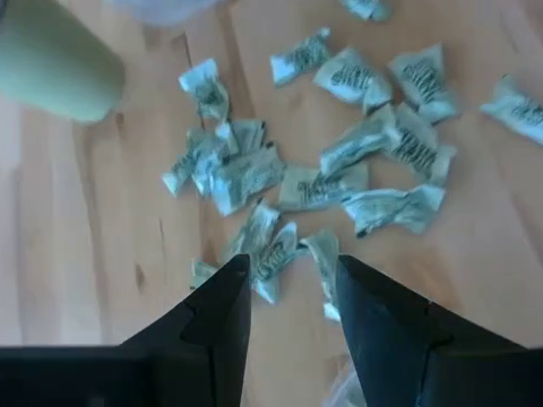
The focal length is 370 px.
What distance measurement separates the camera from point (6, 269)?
1.149 ft

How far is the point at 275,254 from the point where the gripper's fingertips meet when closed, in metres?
0.128

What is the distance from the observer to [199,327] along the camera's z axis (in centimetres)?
6.4

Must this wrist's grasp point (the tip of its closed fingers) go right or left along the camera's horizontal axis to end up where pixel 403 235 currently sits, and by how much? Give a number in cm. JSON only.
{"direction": "right", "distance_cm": 7.1}

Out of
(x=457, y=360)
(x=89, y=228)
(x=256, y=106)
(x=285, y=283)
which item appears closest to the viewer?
(x=457, y=360)

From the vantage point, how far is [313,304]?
23.1 centimetres

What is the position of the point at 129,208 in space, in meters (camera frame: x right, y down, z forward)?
(-0.120, 0.004, 0.305)

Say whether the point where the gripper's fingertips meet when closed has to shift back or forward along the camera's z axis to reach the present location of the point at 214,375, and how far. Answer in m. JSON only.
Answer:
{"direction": "back", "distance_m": 0.050}

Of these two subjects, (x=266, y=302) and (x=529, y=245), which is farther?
(x=266, y=302)

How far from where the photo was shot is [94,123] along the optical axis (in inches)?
13.46

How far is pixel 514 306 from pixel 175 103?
27.5 cm

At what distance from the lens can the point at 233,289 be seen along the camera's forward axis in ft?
0.264

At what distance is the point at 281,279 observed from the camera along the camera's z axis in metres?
0.243

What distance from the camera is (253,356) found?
0.239 metres

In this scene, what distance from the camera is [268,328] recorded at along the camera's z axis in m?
0.240

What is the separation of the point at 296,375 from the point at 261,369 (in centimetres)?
2.4

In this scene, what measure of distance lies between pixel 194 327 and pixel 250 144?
0.212 meters

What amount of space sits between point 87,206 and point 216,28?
192 mm

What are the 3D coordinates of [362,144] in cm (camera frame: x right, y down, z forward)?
(5.6, -3.7, 22.8)

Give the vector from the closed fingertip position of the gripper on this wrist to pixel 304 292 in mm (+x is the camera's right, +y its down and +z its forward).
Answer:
(14, 37, 125)

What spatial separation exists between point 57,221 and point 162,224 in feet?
0.407

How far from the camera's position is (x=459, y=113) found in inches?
8.70

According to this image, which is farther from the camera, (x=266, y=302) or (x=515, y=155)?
(x=266, y=302)

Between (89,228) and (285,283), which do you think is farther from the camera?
(89,228)

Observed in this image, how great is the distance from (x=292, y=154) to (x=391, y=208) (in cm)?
8.0

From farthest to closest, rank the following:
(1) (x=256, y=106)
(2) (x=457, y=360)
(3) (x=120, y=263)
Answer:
(3) (x=120, y=263) > (1) (x=256, y=106) > (2) (x=457, y=360)

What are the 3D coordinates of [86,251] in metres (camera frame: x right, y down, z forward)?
(-0.162, 0.042, 0.314)
